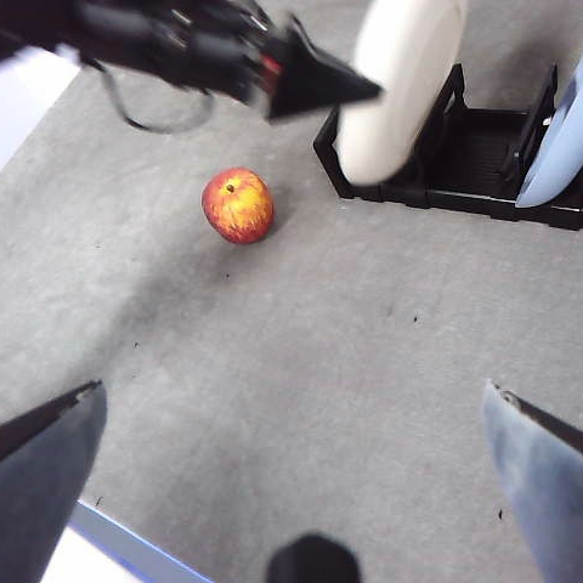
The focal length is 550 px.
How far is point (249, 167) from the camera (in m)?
0.66
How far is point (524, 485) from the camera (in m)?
0.12
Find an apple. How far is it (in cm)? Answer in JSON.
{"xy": [237, 197], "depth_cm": 54.4}
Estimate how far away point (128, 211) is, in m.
0.71
